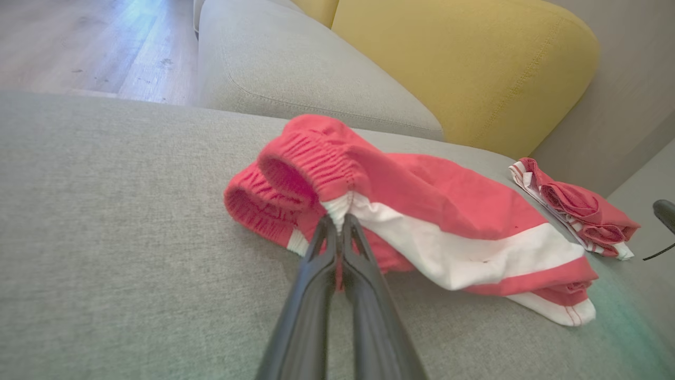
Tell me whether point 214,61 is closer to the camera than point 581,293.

no

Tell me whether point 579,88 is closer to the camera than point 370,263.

no

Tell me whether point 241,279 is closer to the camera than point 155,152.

yes

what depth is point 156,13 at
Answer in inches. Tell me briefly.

It's 64.6 inches away.

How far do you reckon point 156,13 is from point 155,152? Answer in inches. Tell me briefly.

85.7 inches or so.

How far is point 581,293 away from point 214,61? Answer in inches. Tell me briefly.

Roughly 26.0 inches in a straight line.

